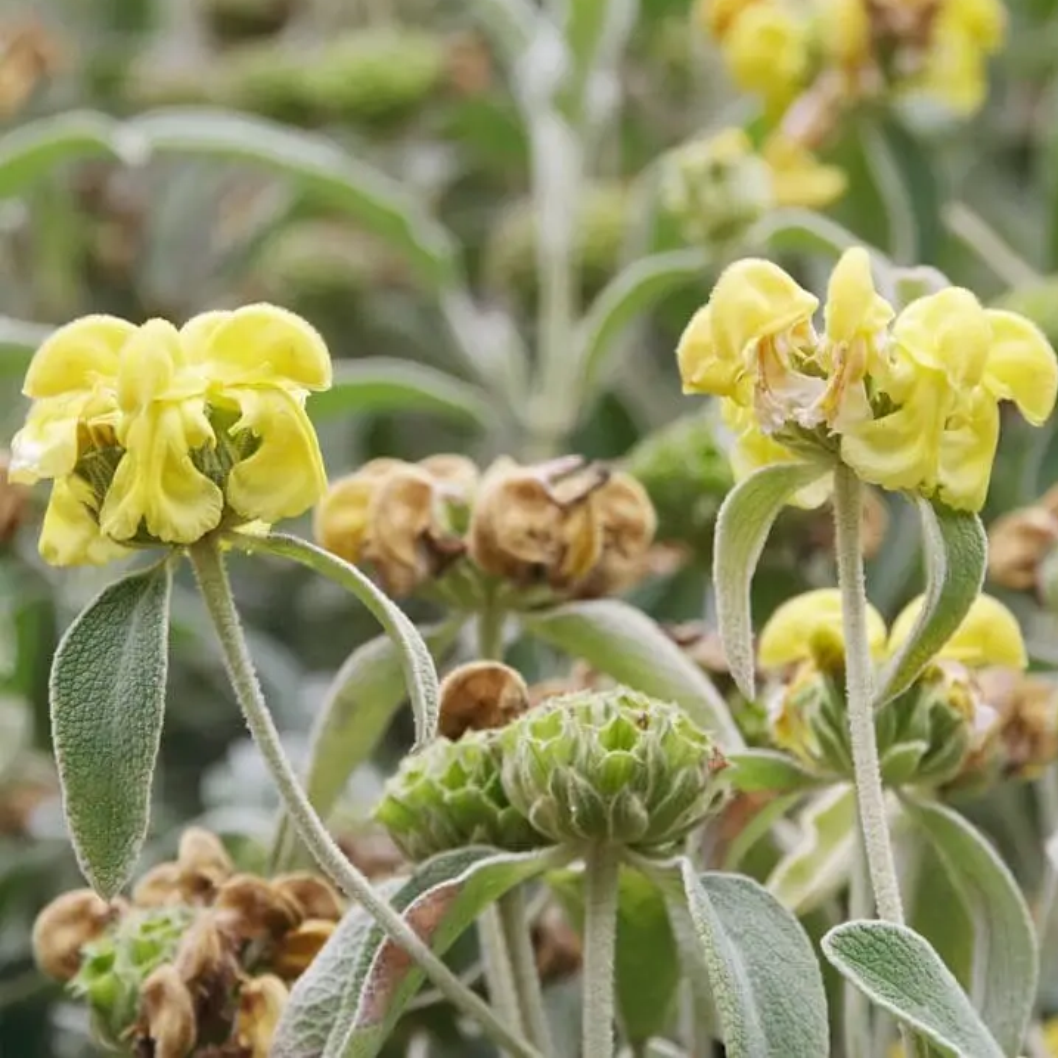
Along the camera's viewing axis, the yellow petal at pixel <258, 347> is 483mm out.
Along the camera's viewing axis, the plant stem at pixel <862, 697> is 479mm out.
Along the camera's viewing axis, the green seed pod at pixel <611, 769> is 491mm out.
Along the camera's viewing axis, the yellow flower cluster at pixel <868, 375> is 479mm out.
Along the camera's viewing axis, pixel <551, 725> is 498mm out.
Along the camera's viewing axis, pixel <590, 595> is 588mm out.
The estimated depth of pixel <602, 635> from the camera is 570mm.
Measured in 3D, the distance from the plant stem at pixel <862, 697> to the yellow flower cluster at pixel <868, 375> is 48mm.
